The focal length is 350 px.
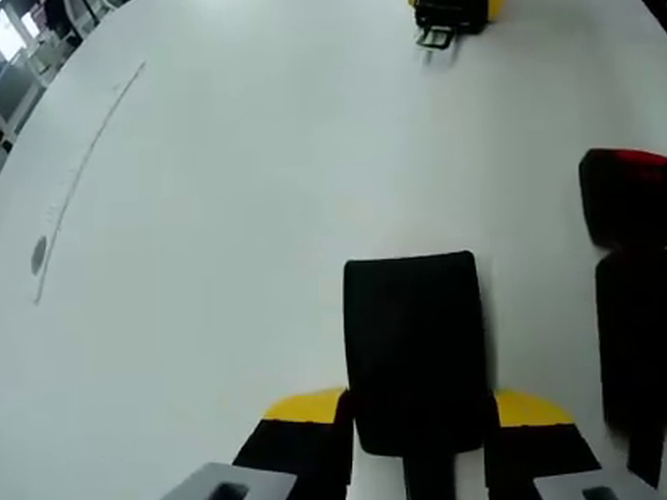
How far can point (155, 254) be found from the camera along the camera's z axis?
201mm

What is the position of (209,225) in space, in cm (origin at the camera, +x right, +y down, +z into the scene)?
(-7.3, -1.3, 19.4)

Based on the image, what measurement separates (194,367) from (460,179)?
0.168m

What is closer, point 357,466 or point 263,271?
point 357,466

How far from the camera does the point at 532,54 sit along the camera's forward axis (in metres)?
0.176

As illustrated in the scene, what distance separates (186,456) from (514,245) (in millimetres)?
200

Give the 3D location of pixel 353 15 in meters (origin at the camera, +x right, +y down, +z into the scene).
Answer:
(0.006, -0.191, 0.238)

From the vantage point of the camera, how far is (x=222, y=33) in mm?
286

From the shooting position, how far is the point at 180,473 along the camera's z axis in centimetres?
14.9

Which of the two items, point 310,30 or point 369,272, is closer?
point 369,272

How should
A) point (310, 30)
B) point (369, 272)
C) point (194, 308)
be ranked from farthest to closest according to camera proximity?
point (310, 30)
point (194, 308)
point (369, 272)

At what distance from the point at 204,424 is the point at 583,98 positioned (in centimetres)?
28.3

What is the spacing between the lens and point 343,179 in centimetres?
17.8

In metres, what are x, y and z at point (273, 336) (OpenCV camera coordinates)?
(-0.030, 0.041, 0.160)

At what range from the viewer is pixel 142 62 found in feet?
1.062

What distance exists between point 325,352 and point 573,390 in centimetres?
10.9

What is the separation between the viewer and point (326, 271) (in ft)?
0.534

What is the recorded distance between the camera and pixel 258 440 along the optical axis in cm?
7.9

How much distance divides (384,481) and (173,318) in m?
0.136

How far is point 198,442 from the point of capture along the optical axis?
15.2cm

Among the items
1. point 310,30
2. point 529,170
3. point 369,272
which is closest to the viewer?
point 369,272

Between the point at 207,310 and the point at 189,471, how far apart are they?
9.1cm

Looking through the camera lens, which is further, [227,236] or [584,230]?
[227,236]
